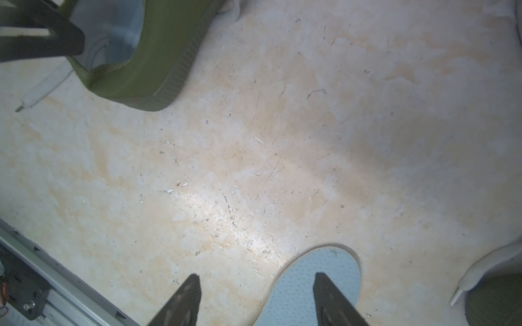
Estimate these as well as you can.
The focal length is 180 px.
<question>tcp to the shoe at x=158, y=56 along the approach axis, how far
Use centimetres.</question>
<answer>The approach depth from the fingertips to the shoe at x=158, y=56 is about 10.7 centimetres.</answer>
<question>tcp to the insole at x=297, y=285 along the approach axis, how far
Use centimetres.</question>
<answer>The approach depth from the fingertips to the insole at x=297, y=285 is about 6.2 centimetres.</answer>
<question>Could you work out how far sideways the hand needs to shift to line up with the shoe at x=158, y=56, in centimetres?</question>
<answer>Laterally, the shoe at x=158, y=56 lies away from the gripper tips by 8.2 centimetres to the left.</answer>
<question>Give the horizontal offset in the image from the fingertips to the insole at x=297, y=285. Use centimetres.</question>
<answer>Lining my fingers up with the insole at x=297, y=285 takes a sideways move of 4.0 centimetres to the right.</answer>
